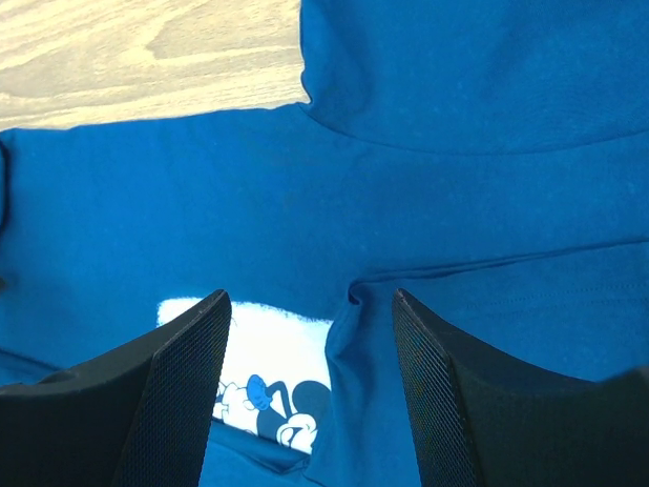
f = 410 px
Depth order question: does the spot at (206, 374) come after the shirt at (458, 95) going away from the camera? Nope.
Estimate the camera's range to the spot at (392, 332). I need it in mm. Approx. 224 mm.
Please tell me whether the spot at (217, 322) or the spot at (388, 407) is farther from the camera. The spot at (388, 407).
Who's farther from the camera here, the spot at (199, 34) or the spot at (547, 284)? The spot at (199, 34).
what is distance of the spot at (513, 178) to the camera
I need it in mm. Approx. 194 mm.
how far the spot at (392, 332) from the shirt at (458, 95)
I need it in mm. Approx. 126 mm.
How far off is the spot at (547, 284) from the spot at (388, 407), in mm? Approx. 107 mm.
